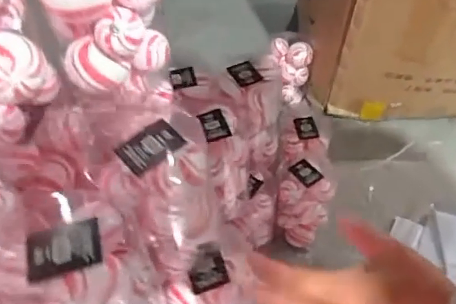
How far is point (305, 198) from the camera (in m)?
1.006
